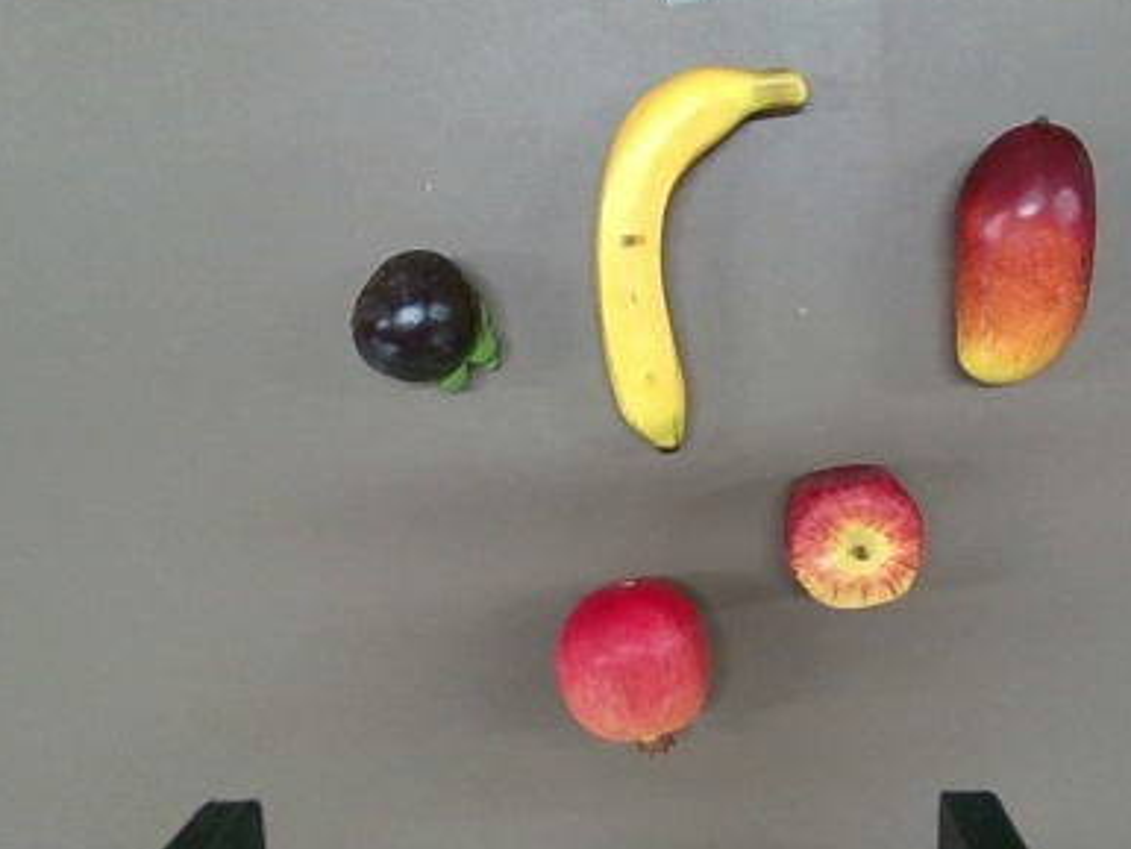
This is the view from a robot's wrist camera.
Taking depth into account, what's the distance between the apple at pixel (853, 536) and the banana at pixel (647, 245)? 16.4cm
How wide do my fingers need to spread to hold the apple? 6.3cm
What distance is the banana from the camera at? 53.0cm
